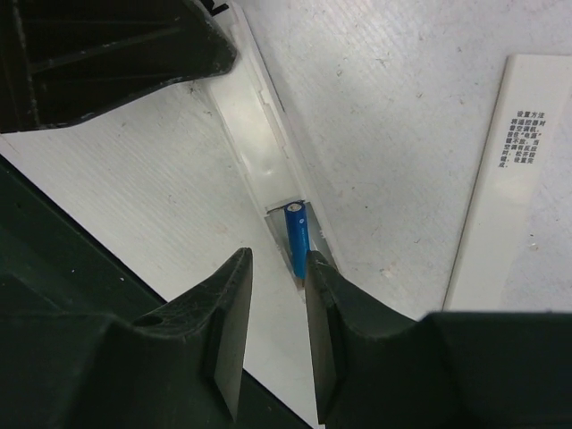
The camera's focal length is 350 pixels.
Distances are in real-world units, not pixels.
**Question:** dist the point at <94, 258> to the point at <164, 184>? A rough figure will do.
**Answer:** 8 cm

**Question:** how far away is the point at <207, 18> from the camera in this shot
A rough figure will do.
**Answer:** 12 cm

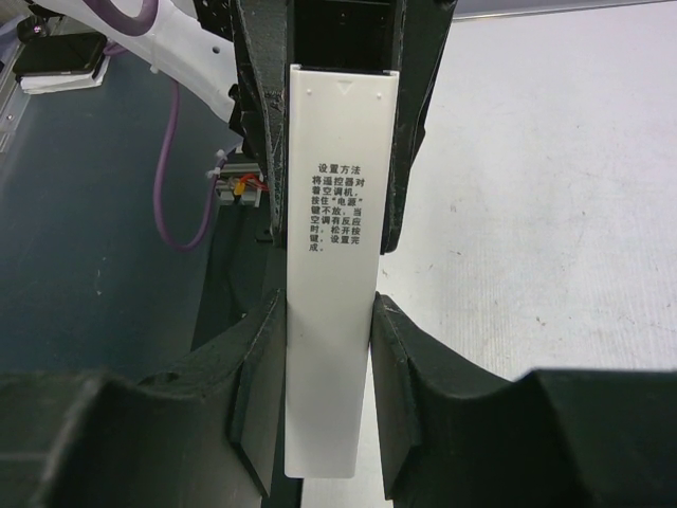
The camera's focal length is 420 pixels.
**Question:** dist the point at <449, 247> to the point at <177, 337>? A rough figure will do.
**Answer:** 31 cm

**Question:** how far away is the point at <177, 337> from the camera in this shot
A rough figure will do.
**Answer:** 45 cm

